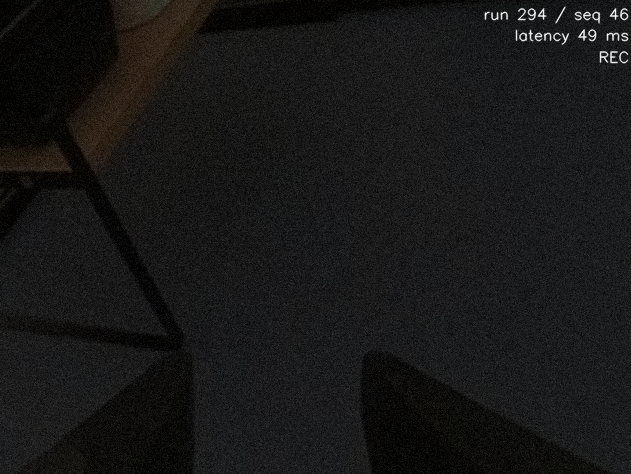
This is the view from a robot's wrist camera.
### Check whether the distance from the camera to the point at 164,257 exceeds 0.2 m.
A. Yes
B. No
A

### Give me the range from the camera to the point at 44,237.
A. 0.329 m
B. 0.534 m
B

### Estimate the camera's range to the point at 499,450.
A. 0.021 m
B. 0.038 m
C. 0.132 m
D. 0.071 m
D

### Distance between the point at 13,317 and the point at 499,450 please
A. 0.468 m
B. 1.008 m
A

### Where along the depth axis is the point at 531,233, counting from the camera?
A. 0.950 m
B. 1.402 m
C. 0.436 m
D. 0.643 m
C

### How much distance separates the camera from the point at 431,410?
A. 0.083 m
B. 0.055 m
A

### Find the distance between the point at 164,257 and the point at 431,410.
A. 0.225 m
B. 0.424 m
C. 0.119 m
B

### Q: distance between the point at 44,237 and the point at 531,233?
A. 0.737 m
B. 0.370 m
B

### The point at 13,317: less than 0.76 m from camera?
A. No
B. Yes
B

